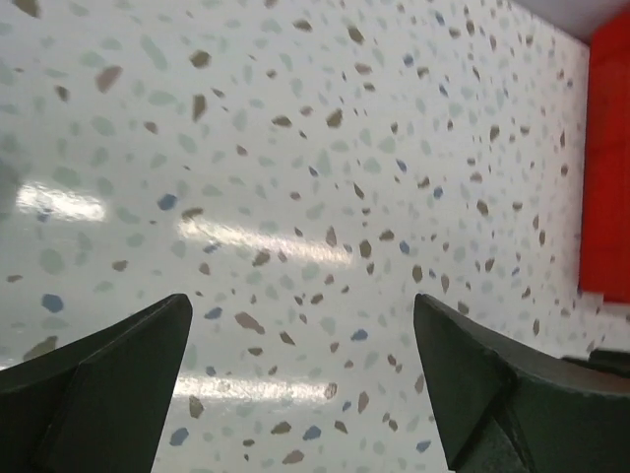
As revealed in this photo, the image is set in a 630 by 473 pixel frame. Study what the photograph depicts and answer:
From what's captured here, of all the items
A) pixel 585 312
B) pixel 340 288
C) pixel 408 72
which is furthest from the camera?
pixel 585 312

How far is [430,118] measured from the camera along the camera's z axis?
1.475 ft

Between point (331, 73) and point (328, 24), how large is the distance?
2.13 inches

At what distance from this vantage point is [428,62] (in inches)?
17.92

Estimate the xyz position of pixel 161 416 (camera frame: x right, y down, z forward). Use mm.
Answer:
(-51, 56, 122)

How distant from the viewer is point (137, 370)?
10.4 centimetres

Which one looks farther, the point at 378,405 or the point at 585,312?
the point at 585,312

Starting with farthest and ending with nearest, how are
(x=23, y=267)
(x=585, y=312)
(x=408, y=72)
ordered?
(x=585, y=312) > (x=408, y=72) > (x=23, y=267)

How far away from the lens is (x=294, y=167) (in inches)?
14.80

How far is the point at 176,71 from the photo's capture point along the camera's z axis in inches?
13.26

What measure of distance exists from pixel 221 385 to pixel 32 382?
0.930 ft

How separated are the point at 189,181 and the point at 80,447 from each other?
27.9 centimetres

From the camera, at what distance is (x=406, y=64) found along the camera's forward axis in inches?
17.36

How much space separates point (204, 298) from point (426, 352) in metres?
0.245

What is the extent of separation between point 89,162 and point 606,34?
70.5 centimetres

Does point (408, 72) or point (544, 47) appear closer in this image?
point (408, 72)

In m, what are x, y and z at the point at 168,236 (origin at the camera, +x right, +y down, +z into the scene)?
(-0.129, -0.002, 0.324)

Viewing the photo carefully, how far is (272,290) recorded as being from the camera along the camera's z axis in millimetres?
357

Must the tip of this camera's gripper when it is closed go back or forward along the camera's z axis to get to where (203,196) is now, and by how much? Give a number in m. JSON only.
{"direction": "forward", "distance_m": 0.190}

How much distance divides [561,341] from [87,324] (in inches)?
21.97

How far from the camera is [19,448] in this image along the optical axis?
0.210 feet

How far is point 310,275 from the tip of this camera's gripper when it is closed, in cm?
22.6

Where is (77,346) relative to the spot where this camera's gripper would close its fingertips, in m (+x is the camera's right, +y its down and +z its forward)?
(-0.052, 0.002, -0.055)

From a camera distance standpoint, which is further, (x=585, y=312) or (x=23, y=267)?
(x=585, y=312)

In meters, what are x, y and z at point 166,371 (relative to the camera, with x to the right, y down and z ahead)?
(-0.050, 0.043, 0.124)

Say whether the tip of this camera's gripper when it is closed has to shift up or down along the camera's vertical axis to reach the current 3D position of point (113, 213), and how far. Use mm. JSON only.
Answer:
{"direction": "up", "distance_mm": 46}

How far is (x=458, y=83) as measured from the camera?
47.2cm
